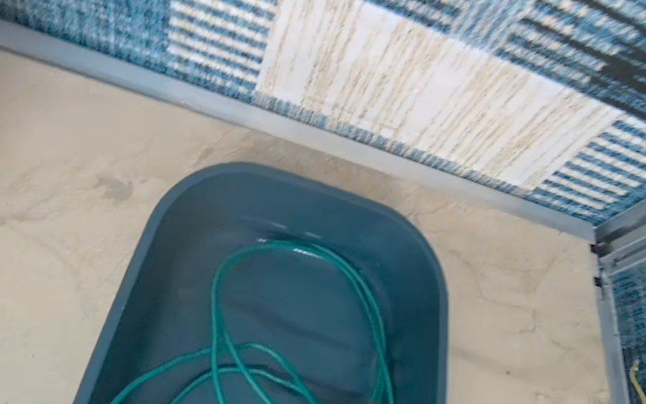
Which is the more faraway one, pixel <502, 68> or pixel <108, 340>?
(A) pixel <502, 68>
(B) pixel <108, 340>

A

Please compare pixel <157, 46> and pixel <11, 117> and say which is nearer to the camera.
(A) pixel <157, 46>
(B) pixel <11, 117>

B

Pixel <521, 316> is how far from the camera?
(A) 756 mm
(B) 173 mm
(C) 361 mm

C

